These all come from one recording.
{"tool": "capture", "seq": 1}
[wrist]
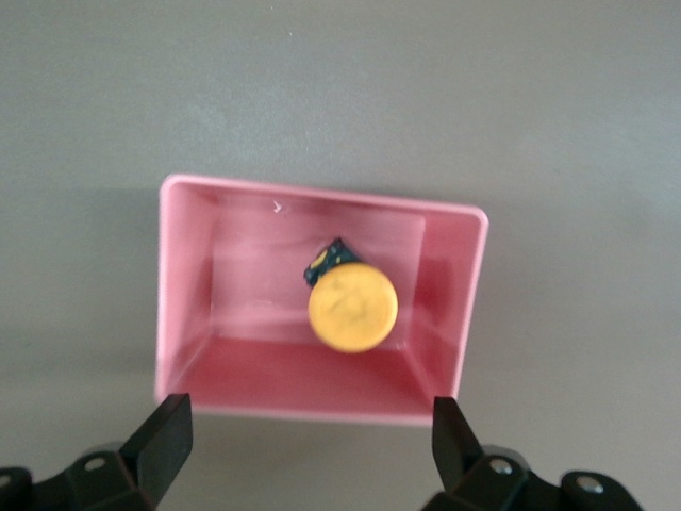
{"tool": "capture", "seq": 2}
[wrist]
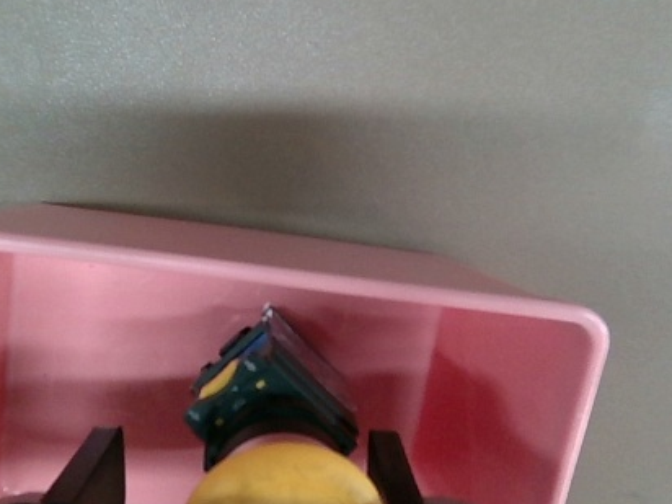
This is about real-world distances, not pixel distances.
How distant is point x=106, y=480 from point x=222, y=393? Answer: Around 3.3 cm, point to point.
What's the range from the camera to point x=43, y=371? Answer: Roughly 18.0 cm from the viewpoint.
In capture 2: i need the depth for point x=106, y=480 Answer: Around 14.3 cm.
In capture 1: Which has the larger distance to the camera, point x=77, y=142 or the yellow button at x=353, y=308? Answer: Probably point x=77, y=142.
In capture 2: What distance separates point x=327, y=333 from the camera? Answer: About 19.1 cm from the camera.
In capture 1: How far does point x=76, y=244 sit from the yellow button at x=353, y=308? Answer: 17.5 cm
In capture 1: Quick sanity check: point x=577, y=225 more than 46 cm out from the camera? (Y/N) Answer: N
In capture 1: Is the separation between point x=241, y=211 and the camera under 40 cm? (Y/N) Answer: Y
